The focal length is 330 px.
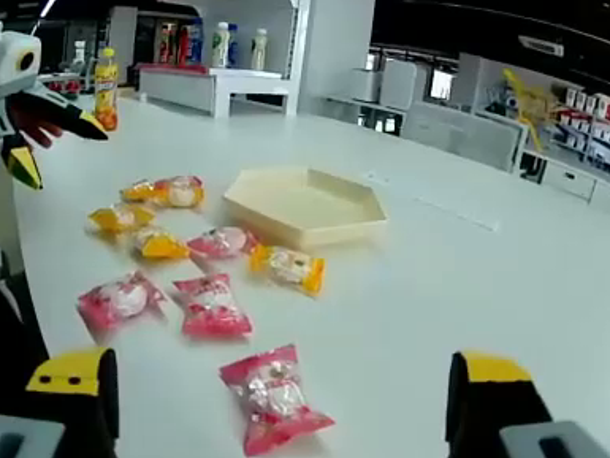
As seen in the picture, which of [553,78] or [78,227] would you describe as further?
[553,78]

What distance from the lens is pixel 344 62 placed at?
302.6 centimetres

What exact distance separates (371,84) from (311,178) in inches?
97.32

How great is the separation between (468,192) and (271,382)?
63.9cm

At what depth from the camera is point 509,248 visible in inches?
17.47

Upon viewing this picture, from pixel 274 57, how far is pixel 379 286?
117.2 cm

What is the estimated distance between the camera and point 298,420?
163mm

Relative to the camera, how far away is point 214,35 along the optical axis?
1028mm

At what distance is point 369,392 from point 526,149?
2.334 metres

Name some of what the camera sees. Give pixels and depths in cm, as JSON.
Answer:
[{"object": "marshmallow wrappers", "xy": [271, 395], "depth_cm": 17.4}]

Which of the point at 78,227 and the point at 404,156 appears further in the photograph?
the point at 404,156

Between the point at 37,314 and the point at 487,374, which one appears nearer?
the point at 487,374

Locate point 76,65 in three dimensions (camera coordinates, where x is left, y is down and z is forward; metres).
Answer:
(4.114, -2.893, 4.467)

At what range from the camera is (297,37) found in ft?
3.791

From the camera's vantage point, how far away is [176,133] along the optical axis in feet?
2.570

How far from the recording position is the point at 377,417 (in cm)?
18.5

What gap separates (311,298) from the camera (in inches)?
11.41

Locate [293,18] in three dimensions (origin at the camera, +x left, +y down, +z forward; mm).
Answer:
(30, -813, 1109)
